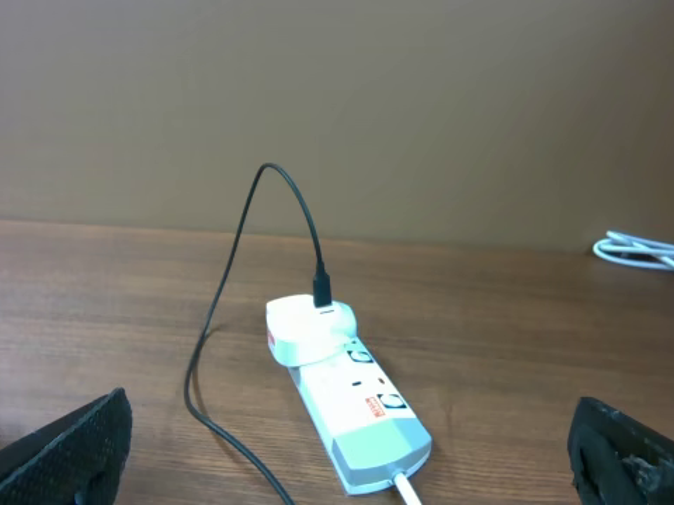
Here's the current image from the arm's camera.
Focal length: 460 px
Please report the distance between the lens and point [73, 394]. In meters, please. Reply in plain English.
The range from the camera to point [73, 394] is 0.36 meters.
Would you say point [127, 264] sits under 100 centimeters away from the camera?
Yes
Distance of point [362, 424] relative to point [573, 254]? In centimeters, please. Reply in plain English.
Straight-line distance, point [573, 254] to point [362, 424]: 46 centimeters.
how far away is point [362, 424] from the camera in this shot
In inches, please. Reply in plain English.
In this image, the depth of point [362, 424] is roughly 12 inches.
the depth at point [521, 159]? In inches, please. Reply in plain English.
Point [521, 159] is at a depth of 23 inches.
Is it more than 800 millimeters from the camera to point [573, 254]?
No
